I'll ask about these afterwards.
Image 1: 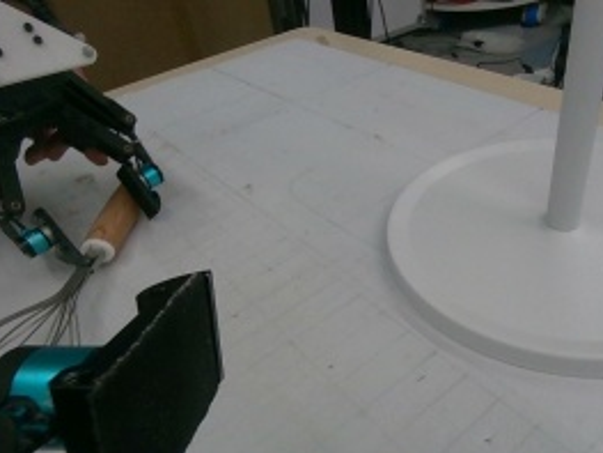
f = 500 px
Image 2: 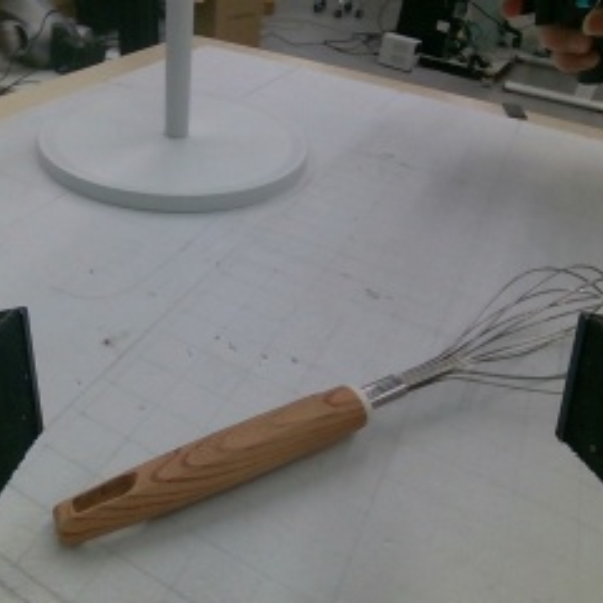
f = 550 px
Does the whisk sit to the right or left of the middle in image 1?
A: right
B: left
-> B
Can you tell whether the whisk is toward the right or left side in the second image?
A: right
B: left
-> A
